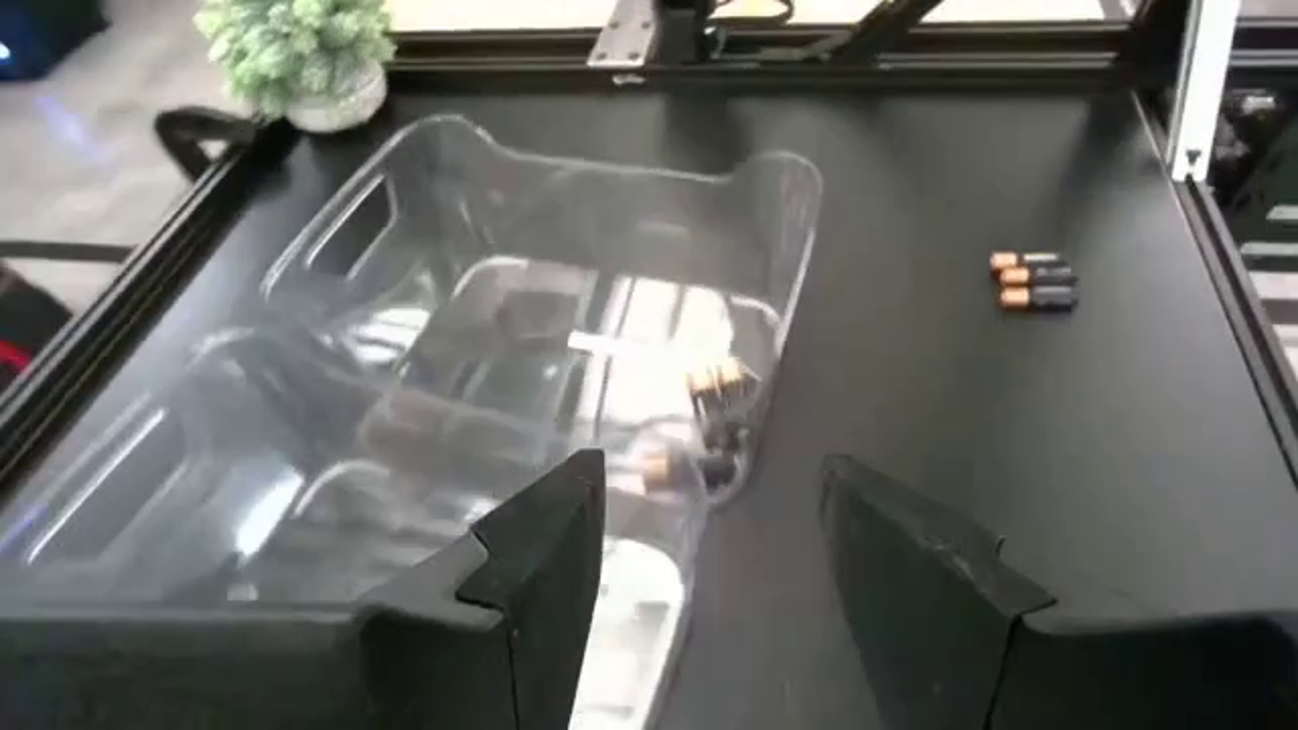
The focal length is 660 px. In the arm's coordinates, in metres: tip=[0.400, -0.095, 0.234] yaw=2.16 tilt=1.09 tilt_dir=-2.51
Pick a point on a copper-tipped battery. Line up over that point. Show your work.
Copper-tipped battery: at (1039, 274)
Spot straight below the gripper: below the picture
Error right in the picture ≈ 0.229 m
Error up in the picture ≈ 0.281 m
Picture right, in the arm's axes = (cos(yaw), sin(yaw)) = (cos(2.16), sin(2.16)) = (-0.556, 0.831)
Picture up, in the arm's axes = (-sin(yaw), cos(yaw)) = (-0.831, -0.556)
Move = error right × picture right + error up × picture up = 0.229 × (-0.556, 0.831) + 0.281 × (-0.831, -0.556) = (-0.361, 0.034) m
Goal = tip + move = (0.400, -0.095) + (-0.361, 0.034) = (0.039, -0.061) m
Distance to move = √((-0.361)² + 0.034²) = 0.363 m
Lined up already (within 0.02 m)? 0.363 ≥ 0.02, so no
